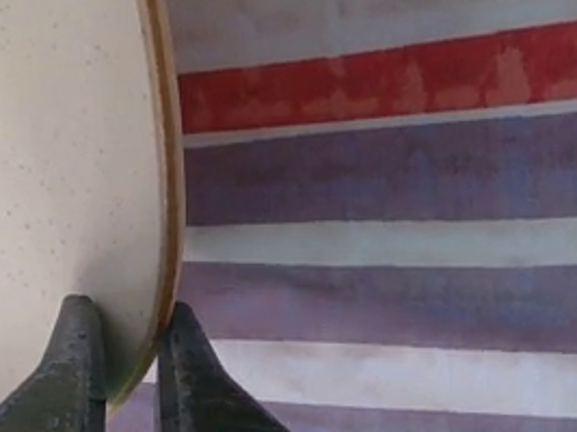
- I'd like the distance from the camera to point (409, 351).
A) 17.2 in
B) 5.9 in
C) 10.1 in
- B)
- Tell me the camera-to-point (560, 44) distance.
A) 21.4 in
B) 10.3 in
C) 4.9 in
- C)
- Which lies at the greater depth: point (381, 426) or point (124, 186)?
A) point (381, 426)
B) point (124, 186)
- A)
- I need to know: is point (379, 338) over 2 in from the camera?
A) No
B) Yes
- B)
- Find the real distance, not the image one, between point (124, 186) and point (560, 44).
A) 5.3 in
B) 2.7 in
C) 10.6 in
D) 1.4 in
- B)
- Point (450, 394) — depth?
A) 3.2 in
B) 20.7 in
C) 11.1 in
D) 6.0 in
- D)
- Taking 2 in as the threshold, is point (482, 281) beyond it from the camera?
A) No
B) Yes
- B)
